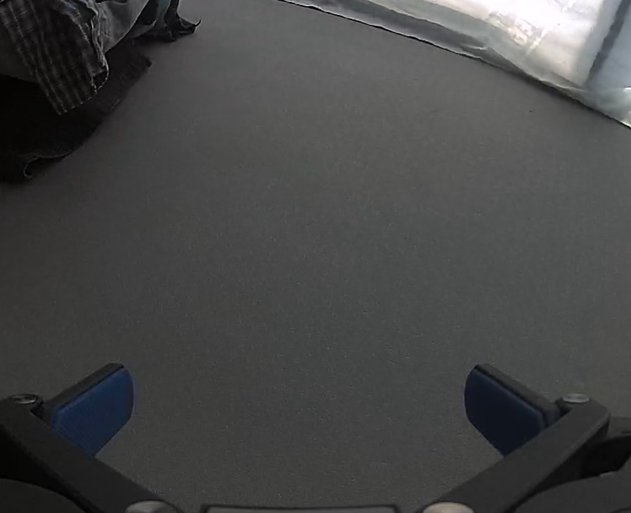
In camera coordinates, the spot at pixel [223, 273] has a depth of 37.9cm.
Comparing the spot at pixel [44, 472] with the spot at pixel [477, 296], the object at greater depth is the spot at pixel [477, 296].
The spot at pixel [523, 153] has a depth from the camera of 50.9cm.
